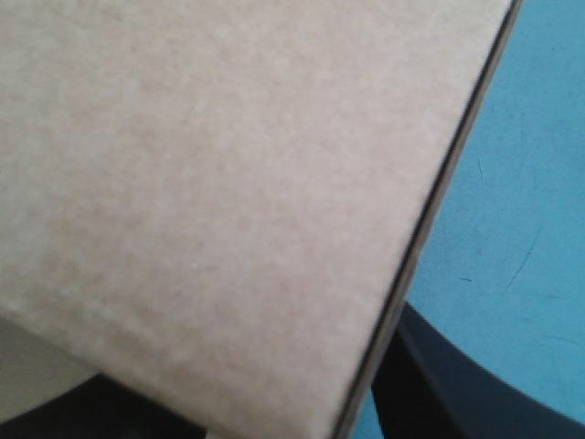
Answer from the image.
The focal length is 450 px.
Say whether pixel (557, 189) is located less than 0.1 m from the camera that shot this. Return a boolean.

False

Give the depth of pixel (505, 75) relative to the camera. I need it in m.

~0.273 m

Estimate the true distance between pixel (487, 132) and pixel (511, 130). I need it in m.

~0.014 m

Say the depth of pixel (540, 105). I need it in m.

~0.268 m

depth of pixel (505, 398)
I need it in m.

~0.072 m

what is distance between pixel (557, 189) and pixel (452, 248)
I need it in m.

~0.069 m

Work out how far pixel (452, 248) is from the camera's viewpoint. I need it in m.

~0.254 m

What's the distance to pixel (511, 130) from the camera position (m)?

~0.266 m

